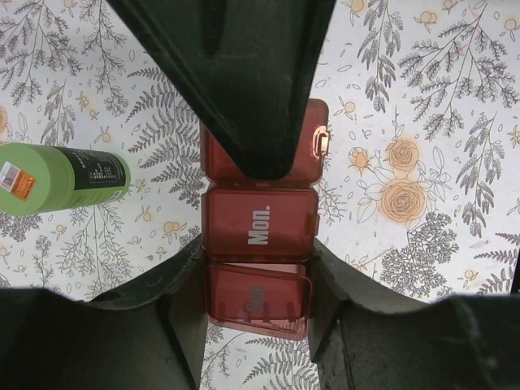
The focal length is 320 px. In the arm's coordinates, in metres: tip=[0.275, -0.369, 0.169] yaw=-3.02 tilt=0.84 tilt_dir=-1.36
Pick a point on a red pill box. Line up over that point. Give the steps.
Red pill box: at (252, 225)
Spot straight below the gripper: (257, 239)
Offset right in the picture: about 0.003 m
Offset up in the picture: about 0.011 m
Picture right, in the arm's axes = (cos(yaw), sin(yaw)) = (cos(-3.02), sin(-3.02)) = (-0.993, -0.121)
Picture up, in the arm's axes = (-sin(yaw), cos(yaw)) = (0.121, -0.993)
Move = offset right * picture right + offset up * picture up = 0.003 * (-0.993, -0.121) + 0.011 * (0.121, -0.993) = (-0.002, -0.011) m
Goal = tip + move = (0.275, -0.369) + (-0.002, -0.011) = (0.273, -0.380) m
Distance to move = sqrt((-0.002)^2 + (-0.011)^2) = 0.011 m
Lined up already (within 0.02 m)? 0.011 < 0.02, so yes
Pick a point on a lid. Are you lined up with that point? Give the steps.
Lid: at (261, 301)
Spot straight below the gripper: (257, 239)
Offset right in the picture: about 0.006 m
Offset up in the picture: about -0.017 m
Picture right, in the arm's axes = (cos(yaw), sin(yaw)) = (cos(-3.02), sin(-3.02)) = (-0.993, -0.121)
Picture up, in the arm's axes = (-sin(yaw), cos(yaw)) = (0.121, -0.993)
Move = offset right * picture right + offset up * picture up = 0.006 * (-0.993, -0.121) + (-0.017) * (0.121, -0.993) = (-0.008, 0.016) m
Goal = tip + move = (0.275, -0.369) + (-0.008, 0.016) = (0.267, -0.353) m
Distance to move = sqrt((-0.008)^2 + 0.016^2) = 0.018 m
Lined up (within 0.02 m)? 0.018 < 0.02, so yes
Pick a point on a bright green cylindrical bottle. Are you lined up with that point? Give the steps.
Bright green cylindrical bottle: at (44, 178)
Spot straight below the gripper: (257, 239)
Offset right in the picture: about -0.149 m
Offset up in the picture: about 0.028 m
Picture right, in the arm's axes = (cos(yaw), sin(yaw)) = (cos(-3.02), sin(-3.02)) = (-0.993, -0.121)
Picture up, in the arm's axes = (-sin(yaw), cos(yaw)) = (0.121, -0.993)
Move = offset right * picture right + offset up * picture up = -0.149 * (-0.993, -0.121) + 0.028 * (0.121, -0.993) = (0.151, -0.010) m
Goal = tip + move = (0.275, -0.369) + (0.151, -0.010) = (0.426, -0.379) m
Distance to move = sqrt(0.151^2 + (-0.010)^2) = 0.151 m
Lined up (within 0.02 m)? 0.151 >= 0.02, so no
